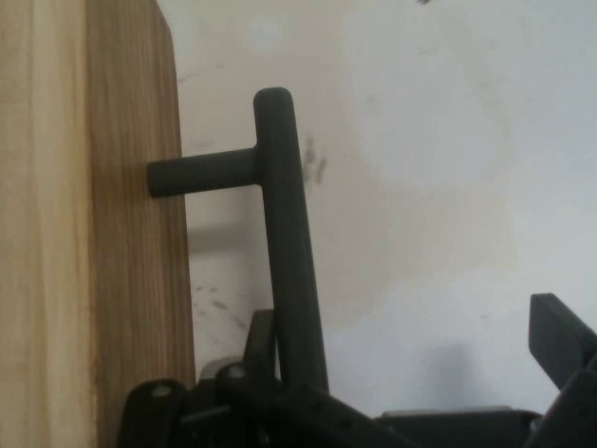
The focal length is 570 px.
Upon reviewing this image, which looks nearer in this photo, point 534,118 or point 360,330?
point 360,330

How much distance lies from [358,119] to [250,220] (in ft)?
0.239

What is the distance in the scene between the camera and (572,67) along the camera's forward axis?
0.924 ft

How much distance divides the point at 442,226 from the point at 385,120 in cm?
5.9

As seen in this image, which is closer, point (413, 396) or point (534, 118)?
point (413, 396)

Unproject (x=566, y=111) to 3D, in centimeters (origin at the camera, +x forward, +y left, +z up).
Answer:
(27.5, -12.7, 5.4)

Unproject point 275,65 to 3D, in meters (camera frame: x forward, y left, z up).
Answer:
(0.293, 0.012, 0.081)

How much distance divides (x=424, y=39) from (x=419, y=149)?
2.37 inches

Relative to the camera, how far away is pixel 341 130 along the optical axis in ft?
0.920

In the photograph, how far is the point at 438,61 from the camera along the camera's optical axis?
0.287 meters

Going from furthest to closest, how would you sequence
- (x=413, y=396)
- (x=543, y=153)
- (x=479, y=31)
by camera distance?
(x=479, y=31)
(x=543, y=153)
(x=413, y=396)

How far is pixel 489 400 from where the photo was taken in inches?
9.53

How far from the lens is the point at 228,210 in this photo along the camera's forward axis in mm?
274

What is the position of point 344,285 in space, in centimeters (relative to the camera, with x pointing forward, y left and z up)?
(26.0, -2.1, -2.8)

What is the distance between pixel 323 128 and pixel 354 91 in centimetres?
2.5

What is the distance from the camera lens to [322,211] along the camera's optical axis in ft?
0.886

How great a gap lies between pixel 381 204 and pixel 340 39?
0.091 m

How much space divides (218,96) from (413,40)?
102 mm

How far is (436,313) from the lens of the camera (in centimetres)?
25.3

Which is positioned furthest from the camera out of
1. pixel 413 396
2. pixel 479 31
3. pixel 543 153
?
pixel 479 31

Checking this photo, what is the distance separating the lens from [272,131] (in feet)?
0.657

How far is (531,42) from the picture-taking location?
0.287m

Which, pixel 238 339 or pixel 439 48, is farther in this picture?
pixel 439 48
